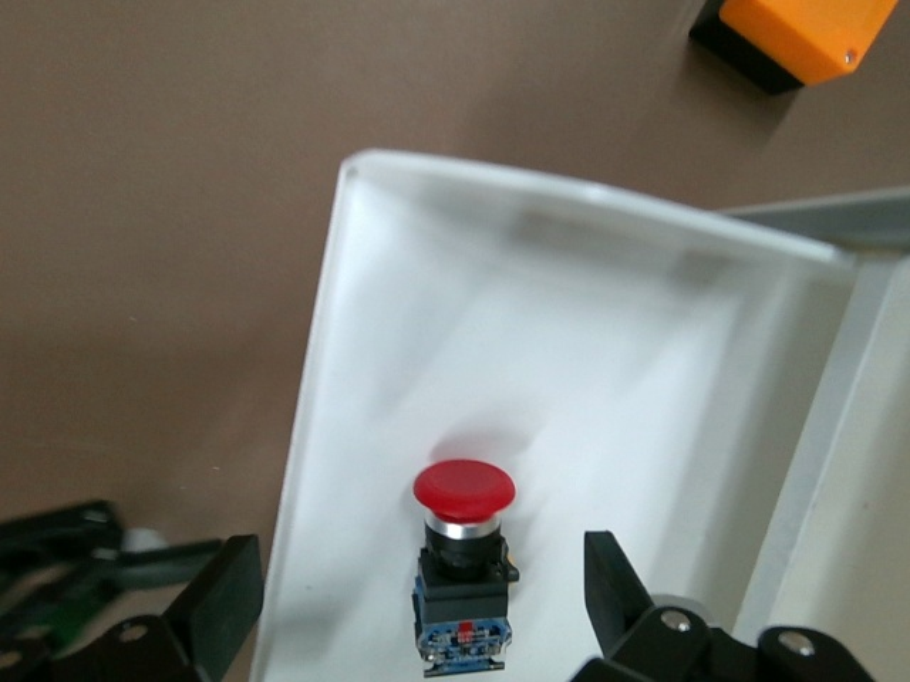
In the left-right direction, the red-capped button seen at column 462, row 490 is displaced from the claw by 1.3 cm right.
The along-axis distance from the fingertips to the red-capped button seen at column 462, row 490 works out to 3.6 cm.
